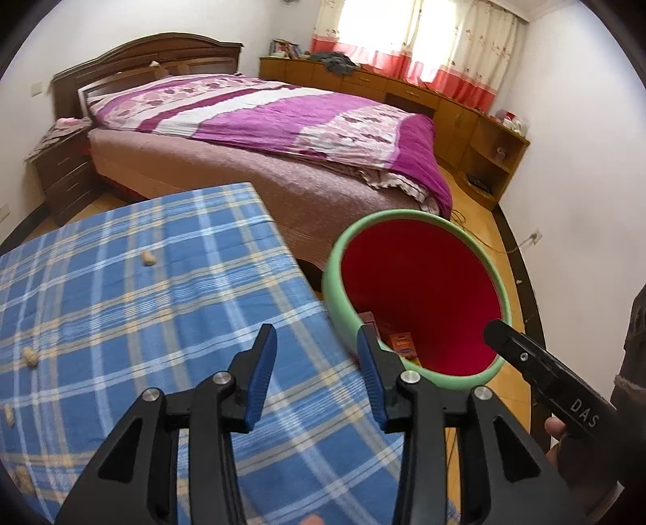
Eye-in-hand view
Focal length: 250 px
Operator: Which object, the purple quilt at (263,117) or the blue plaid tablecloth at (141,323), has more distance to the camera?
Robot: The purple quilt
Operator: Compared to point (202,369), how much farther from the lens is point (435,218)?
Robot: 14.5 centimetres
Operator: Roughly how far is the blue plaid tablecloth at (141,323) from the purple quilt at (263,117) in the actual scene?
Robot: 84.4 centimetres
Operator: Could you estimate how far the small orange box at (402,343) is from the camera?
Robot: 42.0 centimetres
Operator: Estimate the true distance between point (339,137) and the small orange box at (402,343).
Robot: 57.3 centimetres
